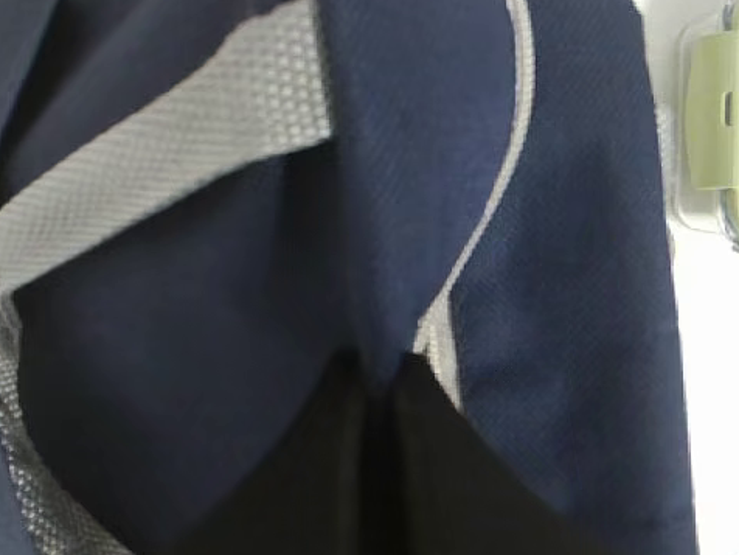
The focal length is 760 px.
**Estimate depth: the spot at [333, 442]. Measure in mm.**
89 mm.

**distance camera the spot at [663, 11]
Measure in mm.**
448 mm.

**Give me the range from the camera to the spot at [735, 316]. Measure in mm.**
474 mm.

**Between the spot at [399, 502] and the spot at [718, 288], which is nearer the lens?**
The spot at [399, 502].

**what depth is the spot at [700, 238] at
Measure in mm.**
459 mm.

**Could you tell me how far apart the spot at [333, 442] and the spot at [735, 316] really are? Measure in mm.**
447 mm.

